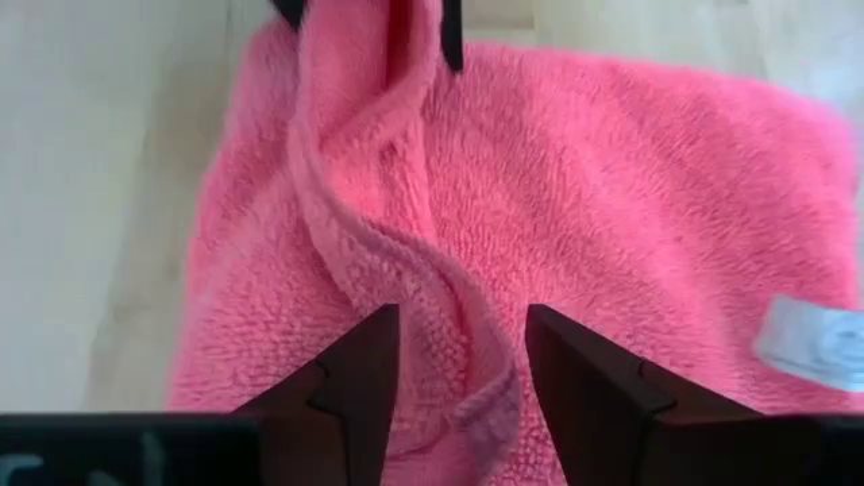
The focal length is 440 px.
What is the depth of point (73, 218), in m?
0.136
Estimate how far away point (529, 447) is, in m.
0.113
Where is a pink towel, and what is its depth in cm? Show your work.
Location: (623, 191)
Edge pixels: (202, 188), (757, 329)
Span in the image = √((757 − 202)² + (329 − 188)²) = 573 px
Physical span ≈ 17.4 cm
Distance = focal length × physical span / span in the image = 440 × 17.4 / 573 = 13.4 cm
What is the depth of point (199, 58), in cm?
15.7
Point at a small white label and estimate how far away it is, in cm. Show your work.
Location: (807, 343)
Edge pixels: (806, 378), (821, 306)
Span in the image = √((821 − 806)² + (378 − 306)²) = 74 px
Physical span ≈ 2.1 cm
Distance = focal length × physical span / span in the image = 440 × 2.1 / 74 = 12.5 cm
